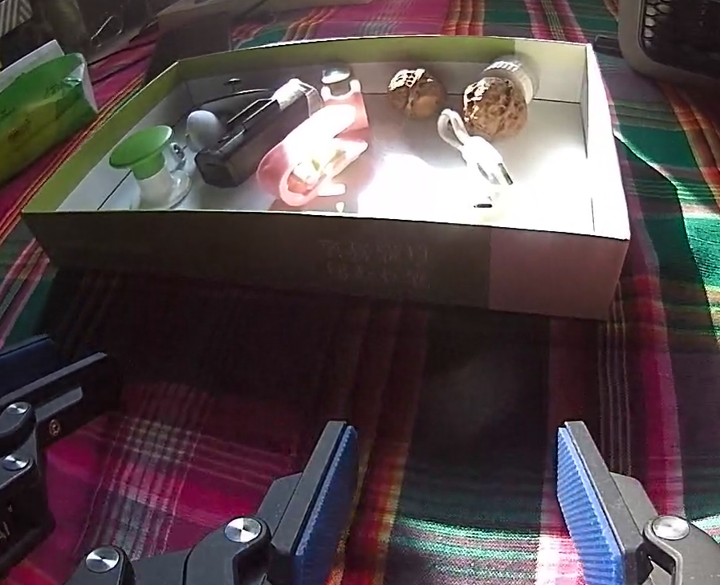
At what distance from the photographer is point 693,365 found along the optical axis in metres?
0.124

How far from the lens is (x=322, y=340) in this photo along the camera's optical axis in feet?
0.513

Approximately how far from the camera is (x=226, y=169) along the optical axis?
20.8 cm

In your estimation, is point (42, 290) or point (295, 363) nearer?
point (295, 363)

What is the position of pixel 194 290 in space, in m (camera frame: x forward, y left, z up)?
(0.182, 0.064, 0.001)

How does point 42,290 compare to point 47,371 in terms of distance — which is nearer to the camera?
point 47,371

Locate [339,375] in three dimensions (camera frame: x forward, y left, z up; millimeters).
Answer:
(147, 6, -25)

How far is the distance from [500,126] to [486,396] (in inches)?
4.79

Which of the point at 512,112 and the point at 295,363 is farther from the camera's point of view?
the point at 512,112

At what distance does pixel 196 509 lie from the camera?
12.6 centimetres

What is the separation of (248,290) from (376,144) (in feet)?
0.310

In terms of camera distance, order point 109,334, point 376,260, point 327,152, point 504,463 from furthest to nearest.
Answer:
point 327,152 > point 109,334 > point 376,260 > point 504,463

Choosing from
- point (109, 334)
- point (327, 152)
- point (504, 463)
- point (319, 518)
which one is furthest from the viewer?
point (327, 152)

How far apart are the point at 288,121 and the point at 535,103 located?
0.407 feet

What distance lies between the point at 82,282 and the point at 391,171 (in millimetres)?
149

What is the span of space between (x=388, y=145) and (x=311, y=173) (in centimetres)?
4.4

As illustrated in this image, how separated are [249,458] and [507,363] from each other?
3.17 inches

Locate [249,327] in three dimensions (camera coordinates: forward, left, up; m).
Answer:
(0.166, 0.038, -0.011)

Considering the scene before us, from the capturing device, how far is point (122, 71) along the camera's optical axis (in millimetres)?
407

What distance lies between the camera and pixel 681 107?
8.62 inches

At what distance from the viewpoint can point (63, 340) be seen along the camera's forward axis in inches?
7.15

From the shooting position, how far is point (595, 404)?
0.125 m

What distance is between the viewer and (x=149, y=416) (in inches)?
5.90
